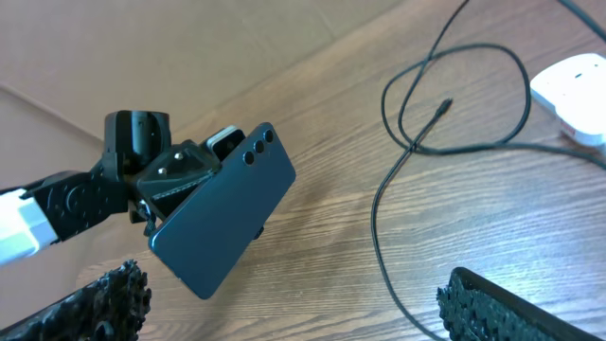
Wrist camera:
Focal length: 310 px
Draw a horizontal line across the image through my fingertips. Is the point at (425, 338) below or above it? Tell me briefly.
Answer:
The point at (425, 338) appears below the fingertips in the image.
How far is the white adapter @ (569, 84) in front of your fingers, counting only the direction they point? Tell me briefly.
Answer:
Something like 0.263 m.
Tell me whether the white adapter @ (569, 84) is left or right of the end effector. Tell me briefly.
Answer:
Right, that's it.
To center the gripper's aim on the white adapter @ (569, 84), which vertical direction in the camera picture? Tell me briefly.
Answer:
Up, in the image.
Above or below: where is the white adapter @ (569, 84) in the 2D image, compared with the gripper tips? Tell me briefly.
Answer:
The white adapter @ (569, 84) appears above the gripper tips in the 2D image.
